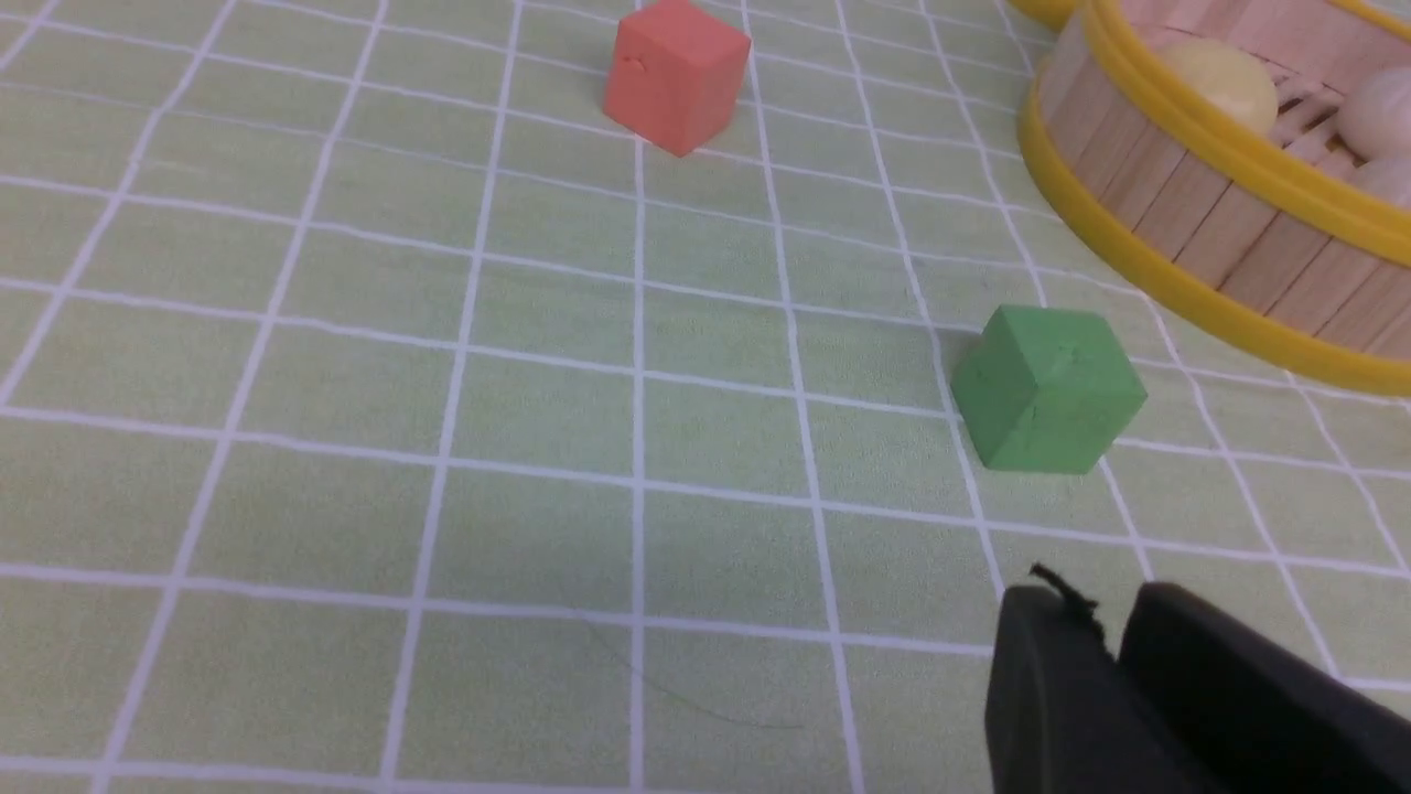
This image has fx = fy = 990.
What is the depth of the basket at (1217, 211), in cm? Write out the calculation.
Actual span ≈ 11.4 cm
Edge pixels: (1045, 197), (1370, 197)
Apparent span = 1370 - 1045 = 325 px
Depth = focal length × actual span / apparent span = 990 × 11.4 / 325 = 34.7 cm
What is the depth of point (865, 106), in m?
0.424
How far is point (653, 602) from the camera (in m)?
0.236
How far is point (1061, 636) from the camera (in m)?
0.101
